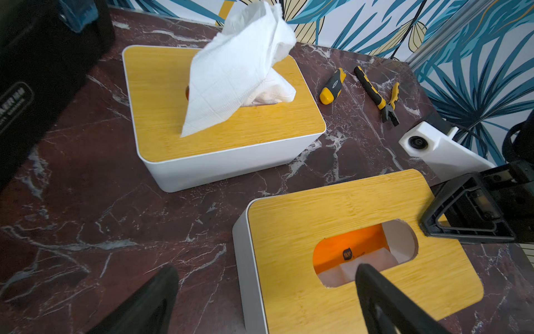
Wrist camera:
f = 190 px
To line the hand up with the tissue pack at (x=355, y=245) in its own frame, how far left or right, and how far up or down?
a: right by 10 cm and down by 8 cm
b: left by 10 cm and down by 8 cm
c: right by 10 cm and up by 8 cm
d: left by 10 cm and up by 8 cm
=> a
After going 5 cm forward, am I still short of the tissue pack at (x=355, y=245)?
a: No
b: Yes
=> b
